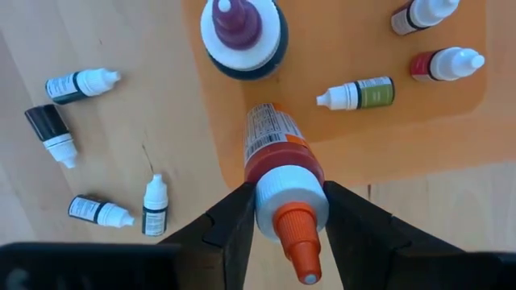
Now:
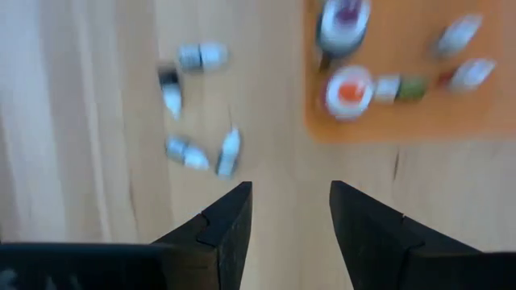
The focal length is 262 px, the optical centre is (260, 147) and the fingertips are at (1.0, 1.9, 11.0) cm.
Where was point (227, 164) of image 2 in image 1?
[154, 222]
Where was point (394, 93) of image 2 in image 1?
[355, 101]
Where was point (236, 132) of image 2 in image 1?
[159, 177]
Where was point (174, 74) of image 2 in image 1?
[54, 114]
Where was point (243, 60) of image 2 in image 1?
[143, 76]
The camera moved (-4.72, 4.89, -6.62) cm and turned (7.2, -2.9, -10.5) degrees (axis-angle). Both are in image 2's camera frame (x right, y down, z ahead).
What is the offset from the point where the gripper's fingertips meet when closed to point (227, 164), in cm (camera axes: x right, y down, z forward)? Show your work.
Match in image 1: (154, 222)
Lens distortion: small
Corrected for the turn = (154, 222) rotated by (-7.2, 2.9, 10.5) degrees = (150, 237)
Disparity in x = 150 - 227 = -77 px
Pixels from centre = 150 - 260 = -110 px
Depth = (focal length × move right - pixels from centre × move ahead) / disparity = (262 × (-4.72) - (-110) × (-6.62)) / (-77) = (-1236.64 - 728.2) / (-77) = -1964.84 / (-77) = 25.5 cm
Right of the camera = (x - centre x) × depth / focal length = (227 - 260) × 25.5 / 262 = -3.2 cm
Down from the camera = (y - centre y) × depth / focal length = (164 - 147) × 25.5 / 262 = 1.7 cm
From the fingertips = (right, down, depth) - fingertips = (-3.2, 1.7, 25.5) - (1.0, 1.9, 11.0) = (-4.2, -0.2, 14.5) cm
If I closed now, would that point be between the fingertips? no
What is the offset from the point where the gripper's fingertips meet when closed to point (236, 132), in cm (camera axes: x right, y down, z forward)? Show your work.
Match in image 1: (159, 177)
Lens distortion: small
Corrected for the turn = (159, 177) rotated by (-7.2, 2.9, 10.5) degrees = (165, 192)
Disparity in x = 165 - 236 = -71 px
Pixels from centre = 165 - 260 = -95 px
Depth = (focal length × move right - pixels from centre × move ahead) / disparity = (262 × (-4.72) - (-95) × (-6.62)) / (-71) = (-1236.64 - 628.9) / (-71) = -1865.54 / (-71) = 26.3 cm
Right of the camera = (x - centre x) × depth / focal length = (236 - 260) × 26.3 / 262 = -2.4 cm
Down from the camera = (y - centre y) × depth / focal length = (132 - 147) × 26.3 / 262 = -1.5 cm
From the fingertips = (right, down, depth) - fingertips = (-2.4, -1.5, 26.3) - (1.0, 1.9, 11.0) = (-3.4, -3.4, 15.3) cm
If I closed now, would that point be between the fingertips? no
